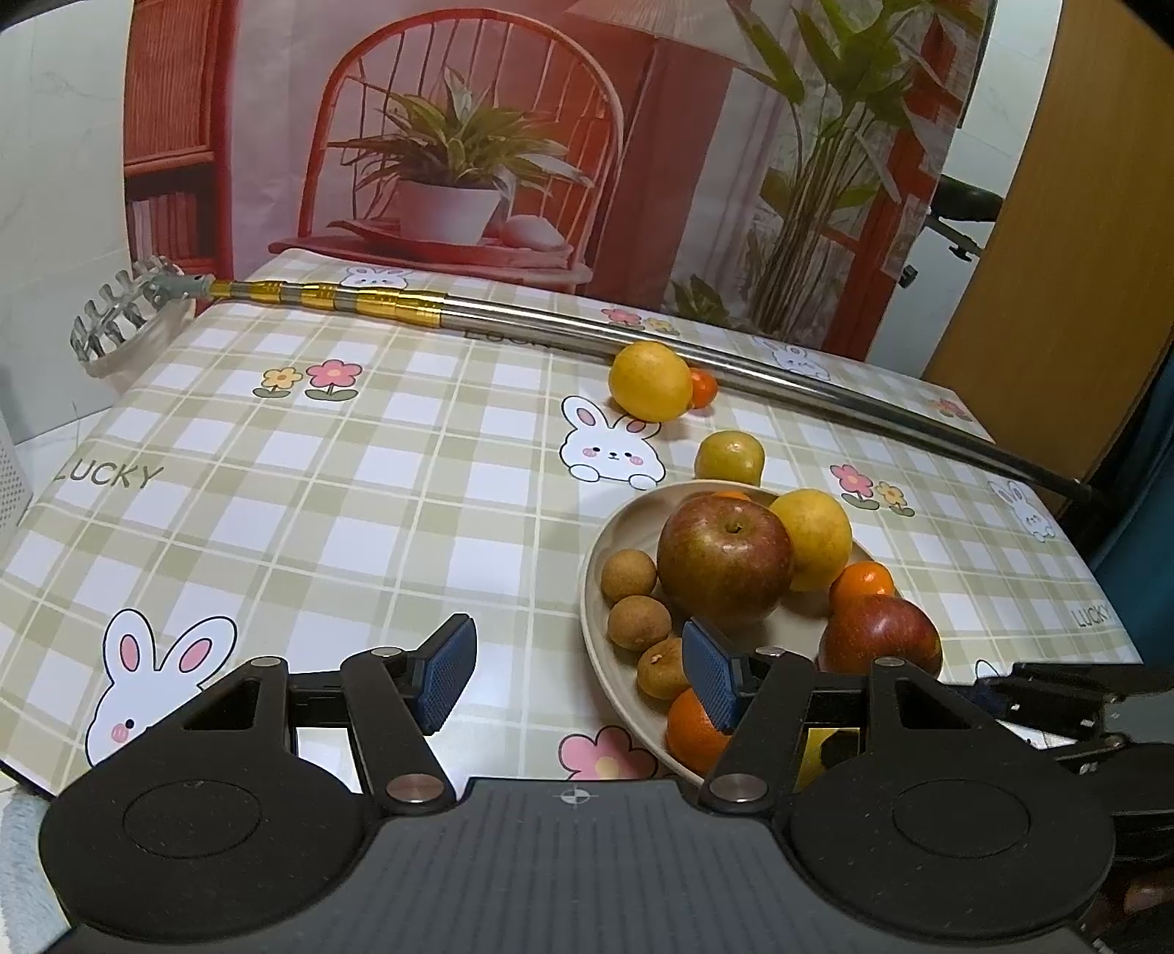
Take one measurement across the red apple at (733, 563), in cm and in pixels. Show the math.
Physical size ≈ 6.3 cm
Edges: (657, 551), (790, 573)
Size in pixels = √((790 - 657)² + (573 - 551)²) = 135 px
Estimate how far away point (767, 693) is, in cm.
8.5
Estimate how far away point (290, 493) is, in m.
0.28
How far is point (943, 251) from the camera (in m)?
0.88
